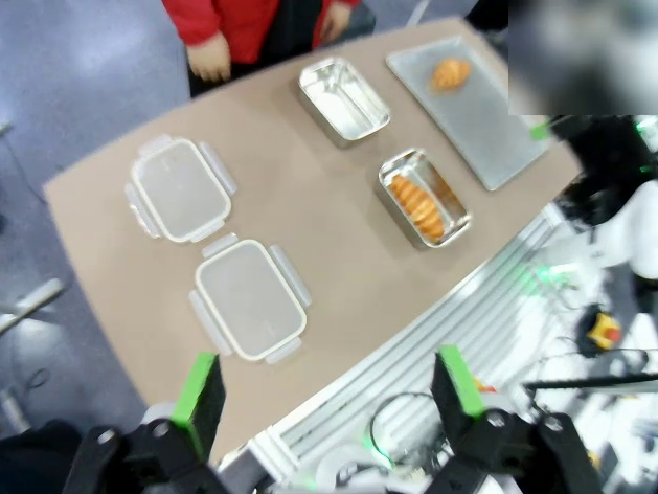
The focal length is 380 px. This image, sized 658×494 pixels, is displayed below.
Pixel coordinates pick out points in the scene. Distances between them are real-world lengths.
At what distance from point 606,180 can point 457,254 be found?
1.72 metres

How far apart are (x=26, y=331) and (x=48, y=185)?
1112mm

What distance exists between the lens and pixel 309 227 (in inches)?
26.87

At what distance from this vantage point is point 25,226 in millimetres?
1338

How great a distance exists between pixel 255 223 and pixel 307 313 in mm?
181

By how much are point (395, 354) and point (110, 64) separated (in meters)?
1.99

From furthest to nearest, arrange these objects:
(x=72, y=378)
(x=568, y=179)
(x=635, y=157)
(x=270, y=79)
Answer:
(x=635, y=157)
(x=72, y=378)
(x=568, y=179)
(x=270, y=79)

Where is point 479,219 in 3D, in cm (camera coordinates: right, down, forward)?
(32.6, -6.1, 77.8)

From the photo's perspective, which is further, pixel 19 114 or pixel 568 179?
pixel 19 114

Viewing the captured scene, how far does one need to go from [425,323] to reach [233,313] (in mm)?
443

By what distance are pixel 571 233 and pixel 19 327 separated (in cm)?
213.8

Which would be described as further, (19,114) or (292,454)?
(19,114)

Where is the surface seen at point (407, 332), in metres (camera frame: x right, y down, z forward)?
(0.174, 0.189, 0.817)

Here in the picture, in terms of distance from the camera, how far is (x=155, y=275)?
0.59 m

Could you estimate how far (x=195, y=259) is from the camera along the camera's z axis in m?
0.62

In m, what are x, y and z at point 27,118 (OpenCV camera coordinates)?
(-1.573, -0.679, 1.453)

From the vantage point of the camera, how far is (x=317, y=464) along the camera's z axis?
2.264ft

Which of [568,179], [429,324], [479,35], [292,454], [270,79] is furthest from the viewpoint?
[479,35]

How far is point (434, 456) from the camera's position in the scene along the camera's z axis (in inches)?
28.38

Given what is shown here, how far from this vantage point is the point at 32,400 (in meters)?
1.17

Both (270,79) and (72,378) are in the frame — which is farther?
(72,378)

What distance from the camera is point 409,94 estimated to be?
2.738 feet

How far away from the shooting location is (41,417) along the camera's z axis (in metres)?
1.16
